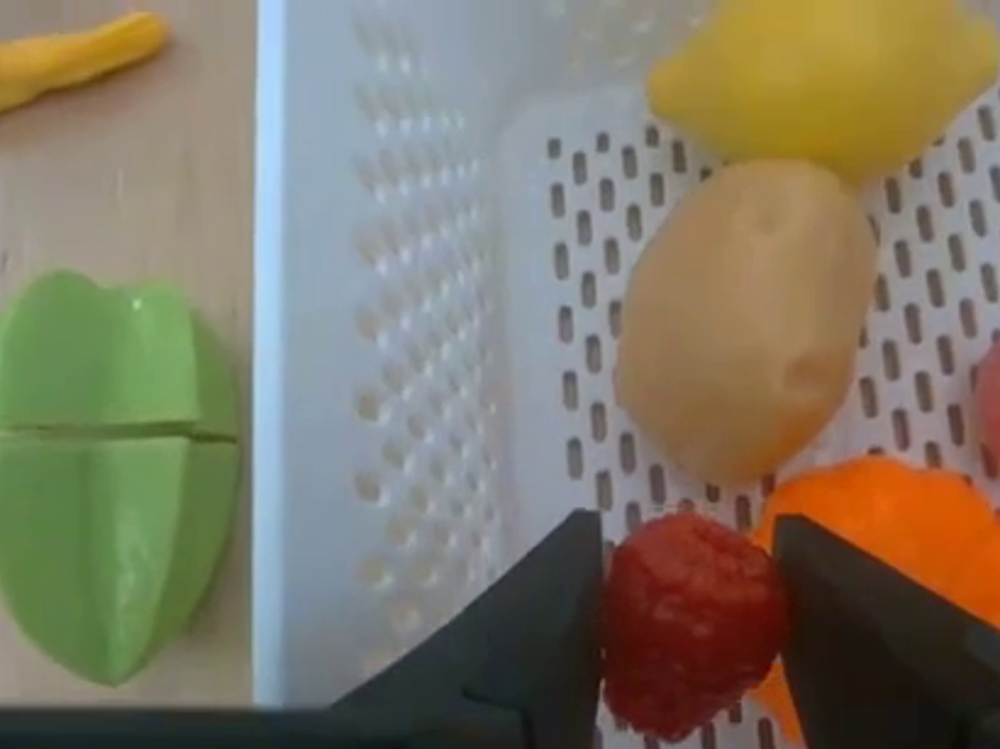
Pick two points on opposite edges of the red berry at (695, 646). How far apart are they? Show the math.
Physical size ≈ 2.6 cm
Opposite edges: (695, 513), (695, 728)
Size in pixels = 728 − 513 = 215 px
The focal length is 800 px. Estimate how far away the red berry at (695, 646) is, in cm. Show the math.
Depth = focal length × physical size ÷ size in pixels = 800 × 2.6 ÷ 215 = 9.7 cm
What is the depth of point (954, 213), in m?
0.169
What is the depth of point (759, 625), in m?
0.094
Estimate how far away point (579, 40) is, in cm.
16.7
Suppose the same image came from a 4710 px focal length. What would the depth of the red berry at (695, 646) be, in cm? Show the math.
Depth = focal length × physical size ÷ size in pixels = 4710 × 2.6 ÷ 215 = 57.0 cm
